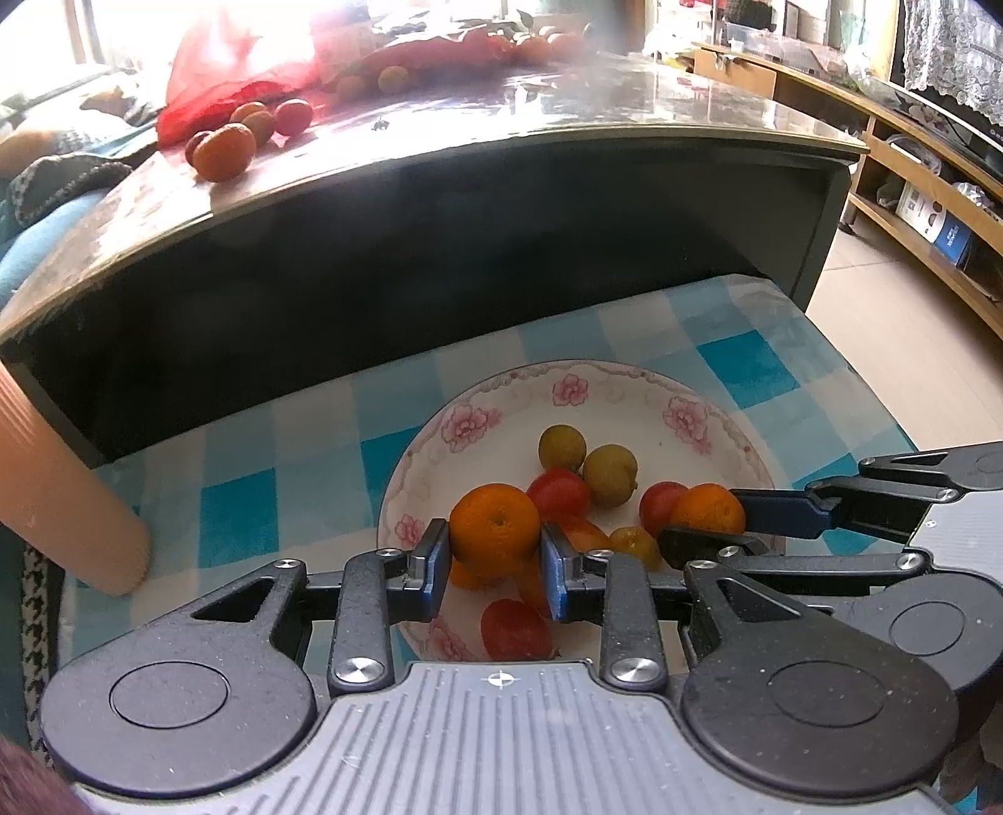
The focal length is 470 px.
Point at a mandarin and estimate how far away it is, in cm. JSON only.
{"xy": [496, 528], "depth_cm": 14.3}
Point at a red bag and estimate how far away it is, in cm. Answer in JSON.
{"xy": [239, 69], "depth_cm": 40.1}
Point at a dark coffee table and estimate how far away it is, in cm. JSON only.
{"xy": [439, 207], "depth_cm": 21.9}
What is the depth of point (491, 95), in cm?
27.1
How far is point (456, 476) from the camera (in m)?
0.23
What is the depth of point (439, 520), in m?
0.15
